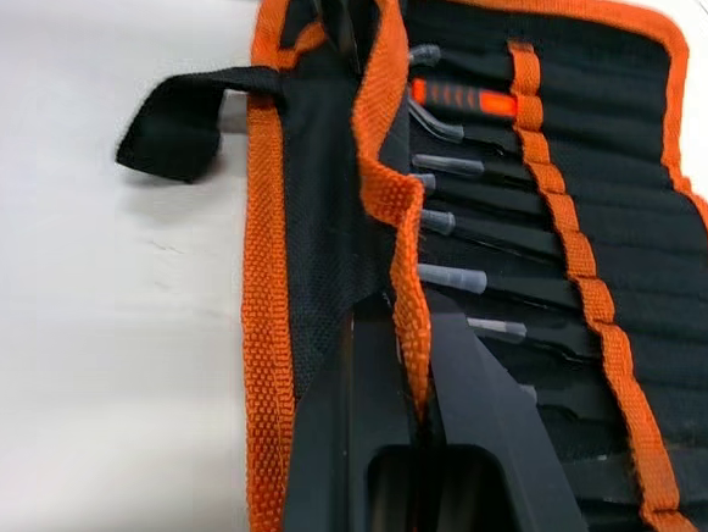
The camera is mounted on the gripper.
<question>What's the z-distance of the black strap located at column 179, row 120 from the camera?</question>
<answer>12.3 cm.</answer>
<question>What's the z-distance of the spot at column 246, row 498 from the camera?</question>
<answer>9.4 cm.</answer>
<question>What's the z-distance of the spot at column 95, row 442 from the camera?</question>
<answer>9.5 cm.</answer>
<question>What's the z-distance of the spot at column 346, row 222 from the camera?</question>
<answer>12.0 cm.</answer>
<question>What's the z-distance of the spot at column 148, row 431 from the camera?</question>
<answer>9.7 cm.</answer>
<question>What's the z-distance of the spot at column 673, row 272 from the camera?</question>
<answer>14.5 cm.</answer>
